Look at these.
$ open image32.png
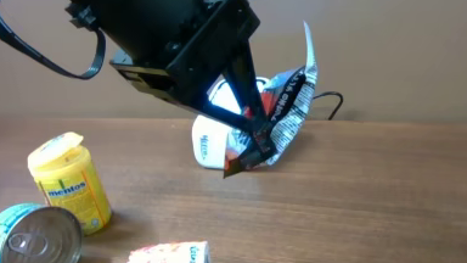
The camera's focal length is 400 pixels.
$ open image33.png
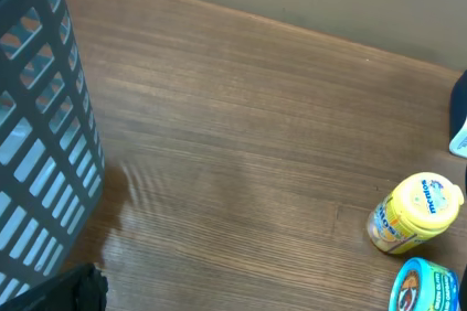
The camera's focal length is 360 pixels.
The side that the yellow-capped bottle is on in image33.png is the right.
